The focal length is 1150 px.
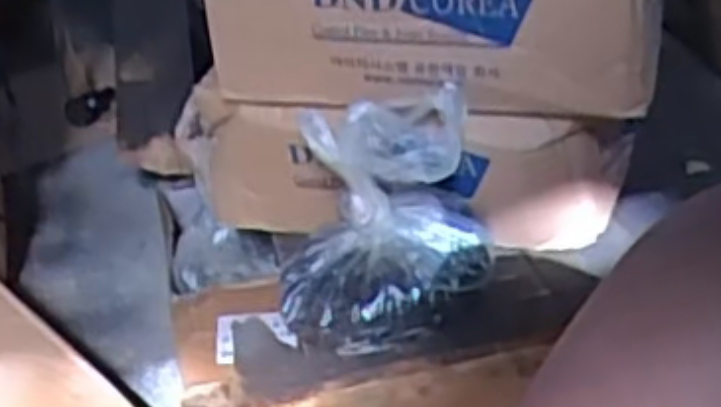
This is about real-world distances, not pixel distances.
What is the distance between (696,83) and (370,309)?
452mm

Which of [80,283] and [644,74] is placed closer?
[644,74]

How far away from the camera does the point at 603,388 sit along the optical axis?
1.005ft

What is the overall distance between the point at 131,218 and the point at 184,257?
9.88 inches

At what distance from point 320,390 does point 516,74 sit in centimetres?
25.3

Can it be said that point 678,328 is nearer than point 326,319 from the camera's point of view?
Yes

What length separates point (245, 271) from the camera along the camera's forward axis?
107.2 cm

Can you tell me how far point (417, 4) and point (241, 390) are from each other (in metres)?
0.288

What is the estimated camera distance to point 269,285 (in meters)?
1.020

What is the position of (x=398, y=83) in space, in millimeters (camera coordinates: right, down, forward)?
(27, -85, 819)

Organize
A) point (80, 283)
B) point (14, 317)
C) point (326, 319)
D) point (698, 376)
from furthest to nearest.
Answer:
point (80, 283) → point (14, 317) → point (326, 319) → point (698, 376)

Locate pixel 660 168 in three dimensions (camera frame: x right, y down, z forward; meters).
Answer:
(0.257, -0.029, 0.966)

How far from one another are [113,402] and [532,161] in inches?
13.70

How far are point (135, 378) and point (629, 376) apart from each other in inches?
32.40

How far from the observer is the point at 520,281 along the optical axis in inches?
33.20

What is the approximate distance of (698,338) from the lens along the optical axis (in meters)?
0.328

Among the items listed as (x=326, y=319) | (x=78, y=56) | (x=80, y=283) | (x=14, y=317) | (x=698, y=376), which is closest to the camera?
(x=698, y=376)

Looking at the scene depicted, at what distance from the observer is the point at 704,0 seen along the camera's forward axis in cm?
106.8

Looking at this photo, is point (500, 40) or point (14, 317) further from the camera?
point (14, 317)

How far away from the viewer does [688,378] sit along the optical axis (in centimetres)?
32.3

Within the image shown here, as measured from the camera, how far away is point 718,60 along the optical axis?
1.060 m

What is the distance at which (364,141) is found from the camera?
0.785 metres

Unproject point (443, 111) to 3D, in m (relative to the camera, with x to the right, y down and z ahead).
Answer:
(0.058, -0.064, 0.801)
